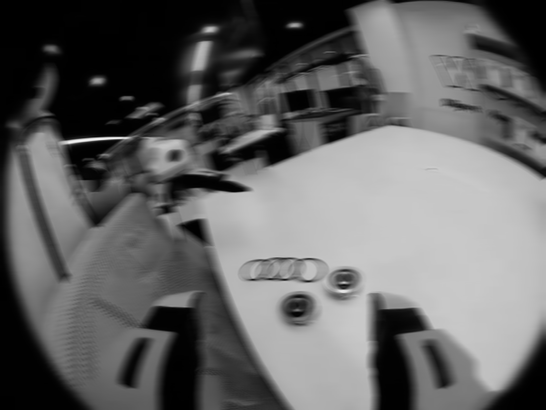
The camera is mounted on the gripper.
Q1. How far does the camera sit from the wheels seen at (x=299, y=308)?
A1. 18.1 centimetres

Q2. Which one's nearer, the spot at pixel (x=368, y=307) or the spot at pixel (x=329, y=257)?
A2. the spot at pixel (x=368, y=307)

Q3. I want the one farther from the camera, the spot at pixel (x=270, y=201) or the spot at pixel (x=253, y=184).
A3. the spot at pixel (x=253, y=184)

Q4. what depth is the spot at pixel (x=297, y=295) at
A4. 19.9 centimetres

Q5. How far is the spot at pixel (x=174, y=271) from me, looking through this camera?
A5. 22.4 centimetres

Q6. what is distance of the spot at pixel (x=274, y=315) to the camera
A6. 20.0 centimetres

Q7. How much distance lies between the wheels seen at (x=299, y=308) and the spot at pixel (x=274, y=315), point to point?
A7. 4.0 centimetres

